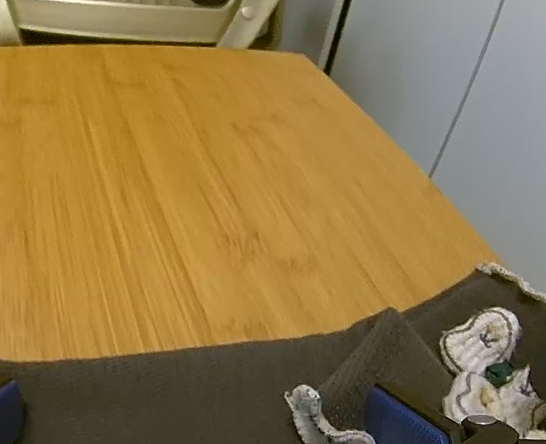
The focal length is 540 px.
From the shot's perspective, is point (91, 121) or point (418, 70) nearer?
point (91, 121)

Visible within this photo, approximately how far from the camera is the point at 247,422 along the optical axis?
0.16 m

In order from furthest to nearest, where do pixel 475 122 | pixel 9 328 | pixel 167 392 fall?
1. pixel 475 122
2. pixel 9 328
3. pixel 167 392

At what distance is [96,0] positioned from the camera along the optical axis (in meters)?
0.69

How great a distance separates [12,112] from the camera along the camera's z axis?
327 millimetres

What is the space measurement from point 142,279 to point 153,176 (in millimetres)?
84

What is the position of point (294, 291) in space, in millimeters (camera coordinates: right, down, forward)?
(11, 34, 257)

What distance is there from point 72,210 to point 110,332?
0.09 m

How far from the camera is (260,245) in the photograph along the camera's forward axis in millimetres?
276

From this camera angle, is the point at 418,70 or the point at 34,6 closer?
the point at 34,6

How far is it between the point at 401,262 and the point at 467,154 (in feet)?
2.01

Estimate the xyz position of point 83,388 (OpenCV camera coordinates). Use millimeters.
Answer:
(-59, 53, 153)

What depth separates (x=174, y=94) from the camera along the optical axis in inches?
15.27

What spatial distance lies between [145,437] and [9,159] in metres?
0.21

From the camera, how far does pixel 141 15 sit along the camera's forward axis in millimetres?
687

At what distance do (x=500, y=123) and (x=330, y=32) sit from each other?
1.682 feet

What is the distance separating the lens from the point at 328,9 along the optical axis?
1.13m

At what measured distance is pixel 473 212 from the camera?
33.17 inches

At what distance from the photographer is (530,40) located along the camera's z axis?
0.69 metres

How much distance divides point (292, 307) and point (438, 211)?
0.510ft

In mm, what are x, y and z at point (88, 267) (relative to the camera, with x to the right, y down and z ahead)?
(-88, 21, 240)

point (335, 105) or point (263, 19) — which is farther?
point (263, 19)

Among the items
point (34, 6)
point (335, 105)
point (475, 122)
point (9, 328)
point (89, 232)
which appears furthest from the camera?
point (475, 122)
